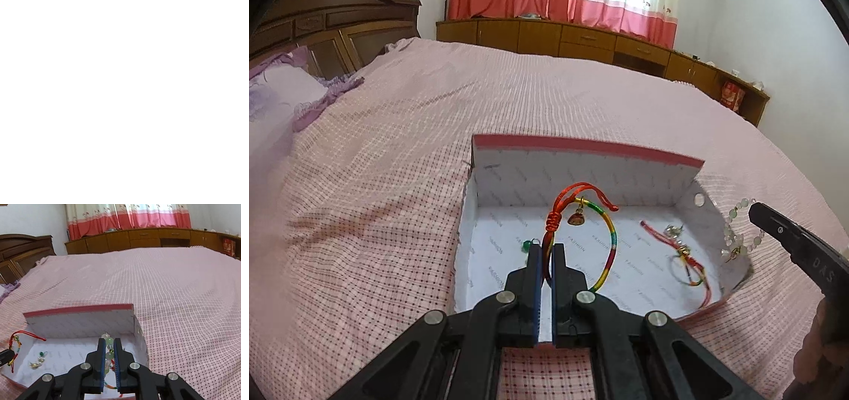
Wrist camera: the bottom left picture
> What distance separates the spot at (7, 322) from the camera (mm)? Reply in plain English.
The spot at (7, 322) has a depth from the camera of 346 millimetres.
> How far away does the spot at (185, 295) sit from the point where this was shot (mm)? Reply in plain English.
Relative to the camera, the spot at (185, 295) sits at a depth of 347 millimetres.
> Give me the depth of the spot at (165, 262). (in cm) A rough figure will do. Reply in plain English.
The range from the camera to the spot at (165, 262) is 65 centimetres.
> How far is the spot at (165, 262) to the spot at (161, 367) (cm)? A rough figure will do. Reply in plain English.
The 3D distance between the spot at (165, 262) and the spot at (161, 367) comes to 60 centimetres.
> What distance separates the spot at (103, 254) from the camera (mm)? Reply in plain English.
The range from the camera to the spot at (103, 254) is 1074 millimetres.
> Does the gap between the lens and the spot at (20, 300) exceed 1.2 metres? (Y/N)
N
